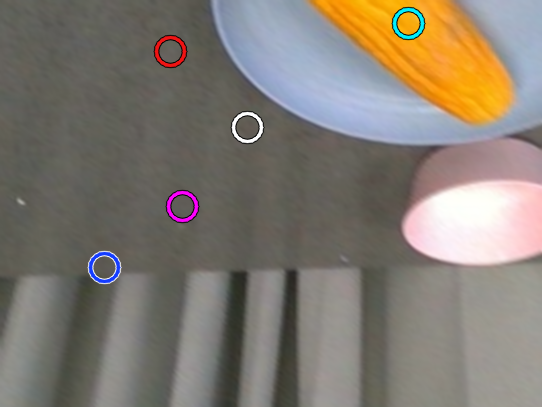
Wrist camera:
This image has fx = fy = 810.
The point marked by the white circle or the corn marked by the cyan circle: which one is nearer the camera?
The corn marked by the cyan circle
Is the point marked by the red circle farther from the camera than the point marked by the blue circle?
No
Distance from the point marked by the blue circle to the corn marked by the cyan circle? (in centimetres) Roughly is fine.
Approximately 47 centimetres
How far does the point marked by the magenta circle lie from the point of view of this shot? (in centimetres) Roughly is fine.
Approximately 66 centimetres
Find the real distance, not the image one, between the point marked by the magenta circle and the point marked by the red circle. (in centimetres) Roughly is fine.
Approximately 20 centimetres
